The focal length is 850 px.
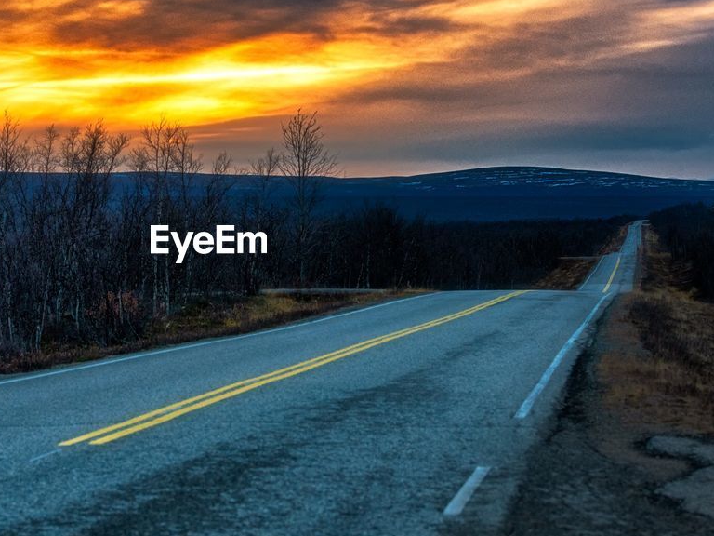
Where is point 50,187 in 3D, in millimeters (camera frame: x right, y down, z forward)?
(-11575, -3030, 31493)

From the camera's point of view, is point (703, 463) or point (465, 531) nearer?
point (465, 531)

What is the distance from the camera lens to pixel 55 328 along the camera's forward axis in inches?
1225

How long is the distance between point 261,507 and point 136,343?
12.2 metres

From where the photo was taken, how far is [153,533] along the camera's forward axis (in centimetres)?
548

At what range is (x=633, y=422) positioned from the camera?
32.9 feet

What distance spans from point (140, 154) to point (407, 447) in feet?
183

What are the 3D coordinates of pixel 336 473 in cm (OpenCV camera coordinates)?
(-18, 171, 722)

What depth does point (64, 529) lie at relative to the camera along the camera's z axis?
5.48m

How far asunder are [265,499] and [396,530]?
1130 mm

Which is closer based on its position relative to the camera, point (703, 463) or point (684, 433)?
point (703, 463)

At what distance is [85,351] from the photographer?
17.0 metres

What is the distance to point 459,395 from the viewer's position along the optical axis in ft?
37.5

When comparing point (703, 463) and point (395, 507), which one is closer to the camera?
point (395, 507)

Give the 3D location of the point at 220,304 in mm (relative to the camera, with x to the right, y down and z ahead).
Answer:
(-6194, 1665, 38467)

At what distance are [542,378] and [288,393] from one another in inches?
162

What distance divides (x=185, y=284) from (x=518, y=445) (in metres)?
37.7

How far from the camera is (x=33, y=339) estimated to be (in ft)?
93.7

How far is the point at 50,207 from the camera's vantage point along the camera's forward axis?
30.2m

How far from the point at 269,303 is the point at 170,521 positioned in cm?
3365

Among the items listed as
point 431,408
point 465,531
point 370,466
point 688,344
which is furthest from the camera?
point 688,344

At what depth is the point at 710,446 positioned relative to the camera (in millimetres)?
8770

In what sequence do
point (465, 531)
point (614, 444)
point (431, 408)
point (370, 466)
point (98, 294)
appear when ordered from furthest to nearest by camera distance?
1. point (98, 294)
2. point (431, 408)
3. point (614, 444)
4. point (370, 466)
5. point (465, 531)
